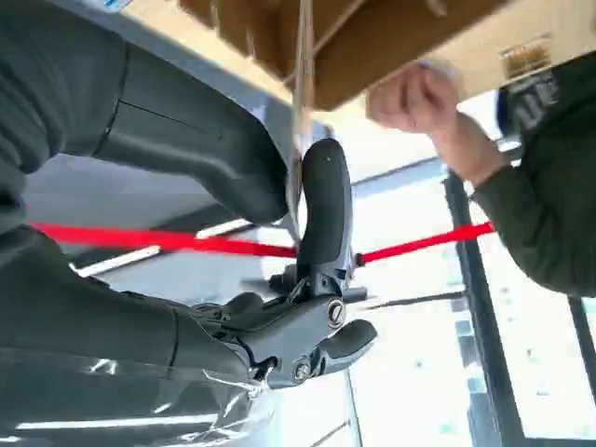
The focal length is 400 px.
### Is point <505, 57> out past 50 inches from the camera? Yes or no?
no

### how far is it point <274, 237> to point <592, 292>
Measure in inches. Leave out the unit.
93.0

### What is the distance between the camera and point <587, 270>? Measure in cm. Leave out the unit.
63.3

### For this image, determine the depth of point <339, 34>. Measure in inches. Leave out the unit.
10.1

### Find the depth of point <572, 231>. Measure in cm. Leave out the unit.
64.9

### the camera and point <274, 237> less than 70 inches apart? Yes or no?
no

